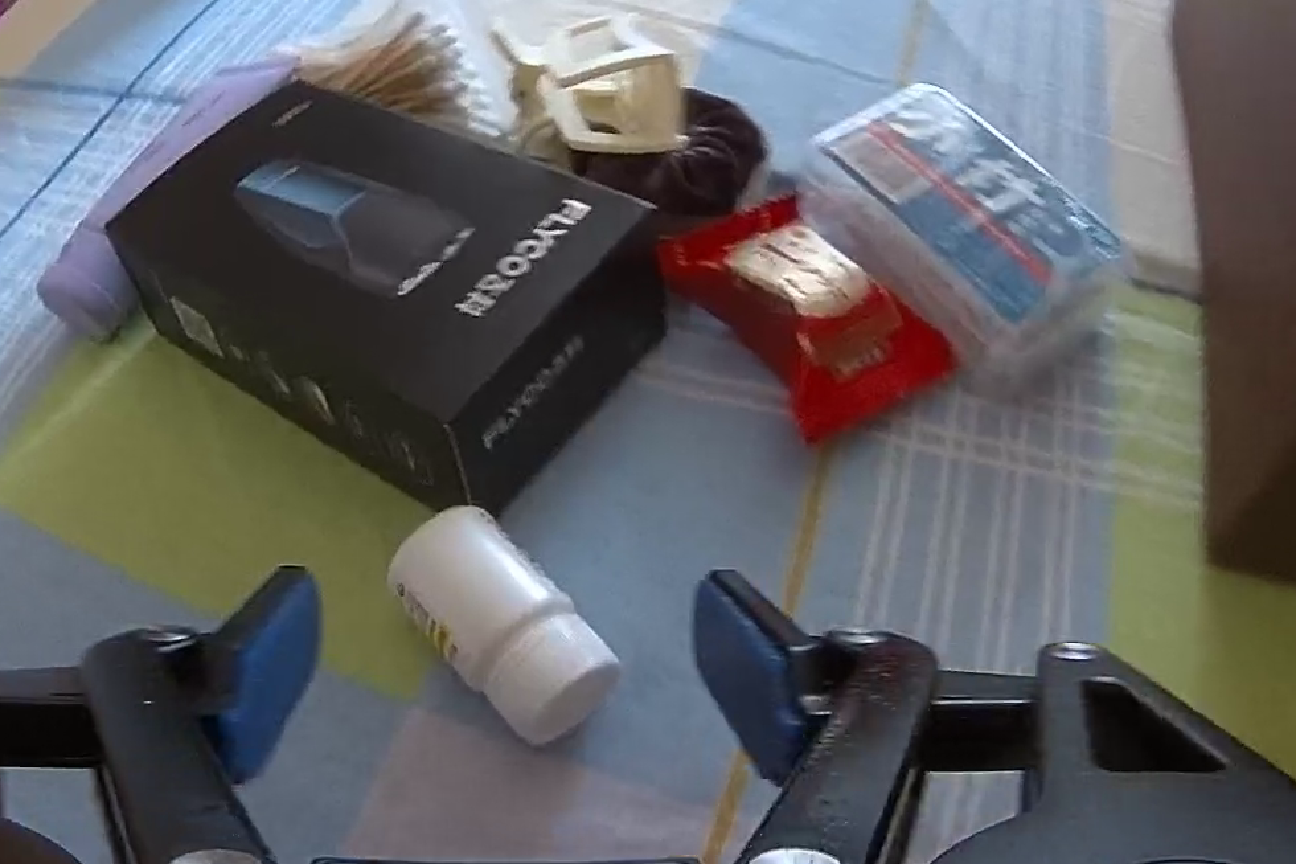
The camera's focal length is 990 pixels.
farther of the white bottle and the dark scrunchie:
dark scrunchie
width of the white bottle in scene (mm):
26
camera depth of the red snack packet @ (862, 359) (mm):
229
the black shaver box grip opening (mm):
85
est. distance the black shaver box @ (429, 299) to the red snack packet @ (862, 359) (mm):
105
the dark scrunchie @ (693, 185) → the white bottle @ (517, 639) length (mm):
134
